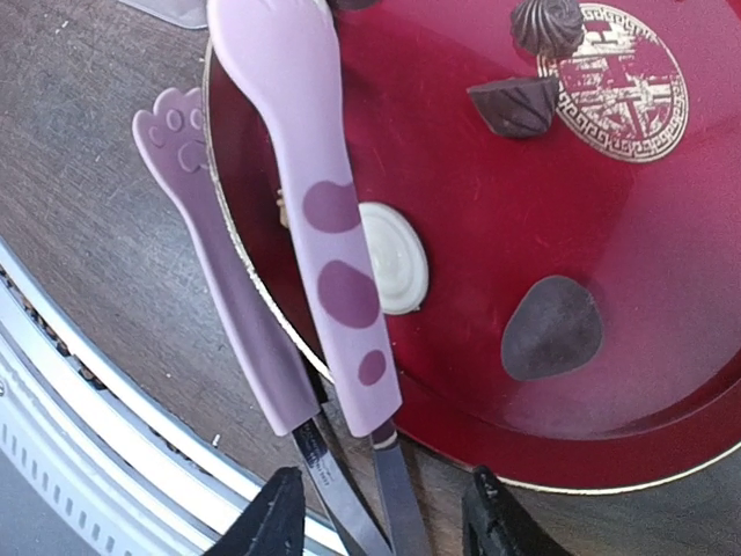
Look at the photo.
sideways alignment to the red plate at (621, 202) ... 8.7 cm right
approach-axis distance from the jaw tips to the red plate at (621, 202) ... 6.0 cm
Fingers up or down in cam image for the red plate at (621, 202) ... up
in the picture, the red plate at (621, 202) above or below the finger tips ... above
